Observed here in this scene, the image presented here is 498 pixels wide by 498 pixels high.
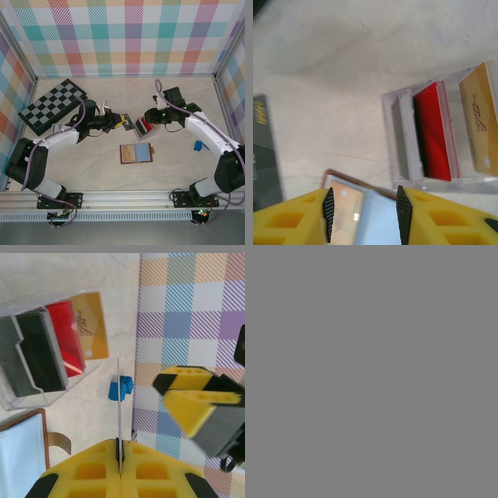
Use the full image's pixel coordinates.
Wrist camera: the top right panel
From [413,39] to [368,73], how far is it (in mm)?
72

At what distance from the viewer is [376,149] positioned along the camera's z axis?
0.27 m

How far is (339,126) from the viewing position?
0.29m

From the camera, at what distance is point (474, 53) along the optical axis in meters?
0.23

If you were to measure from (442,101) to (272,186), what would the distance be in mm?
151

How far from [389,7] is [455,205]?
275mm

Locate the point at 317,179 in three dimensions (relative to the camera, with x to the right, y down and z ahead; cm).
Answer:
(-9.0, 8.8, 30.3)

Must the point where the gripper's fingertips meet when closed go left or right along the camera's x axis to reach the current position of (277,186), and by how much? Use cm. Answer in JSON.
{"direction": "left", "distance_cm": 6.4}

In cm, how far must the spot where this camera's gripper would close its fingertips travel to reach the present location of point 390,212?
16.9

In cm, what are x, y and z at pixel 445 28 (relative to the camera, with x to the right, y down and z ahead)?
(8.3, -11.2, 24.2)

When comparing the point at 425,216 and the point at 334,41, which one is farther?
the point at 334,41

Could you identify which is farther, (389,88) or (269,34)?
(269,34)

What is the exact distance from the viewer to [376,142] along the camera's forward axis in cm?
26.8

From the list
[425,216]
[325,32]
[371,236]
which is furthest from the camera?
[325,32]

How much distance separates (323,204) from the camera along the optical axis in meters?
0.07

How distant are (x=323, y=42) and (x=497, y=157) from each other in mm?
287

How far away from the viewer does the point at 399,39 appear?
26.5 cm

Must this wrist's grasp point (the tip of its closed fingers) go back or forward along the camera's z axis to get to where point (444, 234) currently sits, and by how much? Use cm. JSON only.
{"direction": "back", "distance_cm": 3.5}

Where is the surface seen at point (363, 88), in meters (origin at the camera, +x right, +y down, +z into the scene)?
(-0.017, -0.048, 0.282)

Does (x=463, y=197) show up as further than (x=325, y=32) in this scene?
No

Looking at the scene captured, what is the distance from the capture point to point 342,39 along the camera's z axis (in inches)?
11.95

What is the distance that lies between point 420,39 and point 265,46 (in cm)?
30.3

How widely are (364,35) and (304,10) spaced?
14.1 cm

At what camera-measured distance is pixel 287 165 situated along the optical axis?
0.33 metres

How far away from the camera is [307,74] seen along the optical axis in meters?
0.33

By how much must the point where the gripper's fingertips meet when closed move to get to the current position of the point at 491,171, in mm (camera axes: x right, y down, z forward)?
(95, 3, 68)

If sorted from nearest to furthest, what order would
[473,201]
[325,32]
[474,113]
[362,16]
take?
[474,113]
[473,201]
[362,16]
[325,32]
